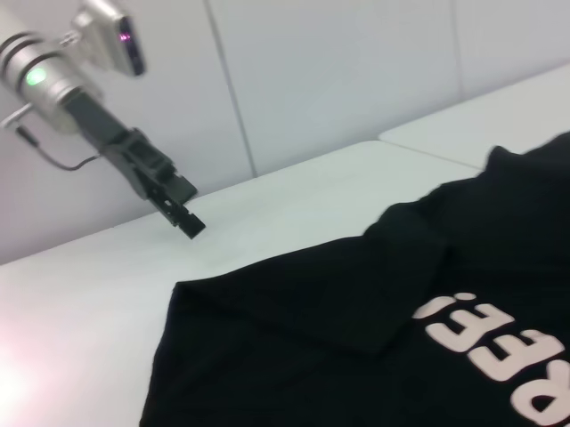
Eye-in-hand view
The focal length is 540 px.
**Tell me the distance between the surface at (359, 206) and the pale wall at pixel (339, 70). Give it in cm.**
30.6 cm

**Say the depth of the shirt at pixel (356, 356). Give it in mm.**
378 mm

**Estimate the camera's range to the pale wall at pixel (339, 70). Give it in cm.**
84.4 cm

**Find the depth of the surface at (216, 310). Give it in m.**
0.463 m

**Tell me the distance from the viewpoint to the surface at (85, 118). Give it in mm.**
534 mm

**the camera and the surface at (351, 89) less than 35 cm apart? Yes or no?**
no

